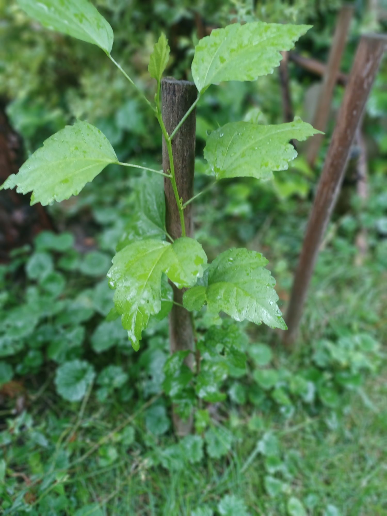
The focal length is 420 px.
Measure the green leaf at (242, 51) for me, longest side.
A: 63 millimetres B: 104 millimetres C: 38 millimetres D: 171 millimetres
B
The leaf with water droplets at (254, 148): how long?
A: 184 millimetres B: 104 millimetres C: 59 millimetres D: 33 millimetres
B
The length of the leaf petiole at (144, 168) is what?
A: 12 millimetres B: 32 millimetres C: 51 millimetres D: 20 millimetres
C
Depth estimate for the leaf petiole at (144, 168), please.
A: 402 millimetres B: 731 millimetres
A
